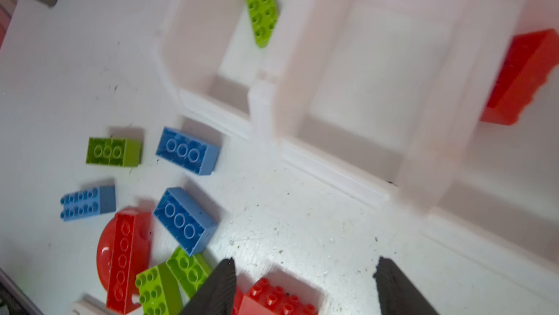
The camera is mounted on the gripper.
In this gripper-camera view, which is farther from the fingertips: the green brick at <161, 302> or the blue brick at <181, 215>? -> green brick
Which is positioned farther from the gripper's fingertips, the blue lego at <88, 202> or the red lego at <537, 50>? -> blue lego
